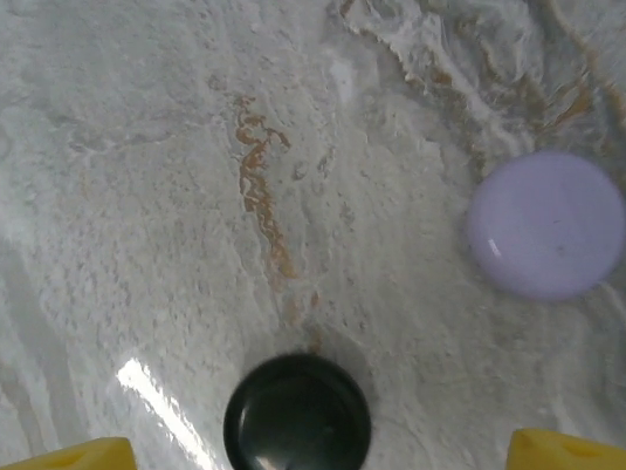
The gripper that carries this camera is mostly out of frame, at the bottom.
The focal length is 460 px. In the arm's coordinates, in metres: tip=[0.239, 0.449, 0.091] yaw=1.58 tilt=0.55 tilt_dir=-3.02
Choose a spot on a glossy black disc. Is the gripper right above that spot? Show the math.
Glossy black disc: pixel (297, 429)
Going straight down, the gripper lands at: (332, 410)
Gap right in the picture ≈ -0.011 m
Gap up in the picture ≈ -0.006 m
Picture right, in the arm's axes = (cos(yaw), sin(yaw)) = (cos(1.58), sin(1.58)) = (-0.009, 1.000)
Picture up, in the arm's axes = (-sin(yaw), cos(yaw)) = (-1.000, -0.009)
Move = gap right × picture right + gap up × picture up = -0.011 × (-0.009, 1.000) + (-0.006) × (-1.000, -0.009) = (0.006, -0.011) m
Goal = tip + move = (0.239, 0.449) + (0.006, -0.011) = (0.245, 0.438) m
Distance to move = √(0.006² + (-0.011)²) = 0.013 m
Lined up (within 0.02 m)? 0.013 < 0.02, so yes
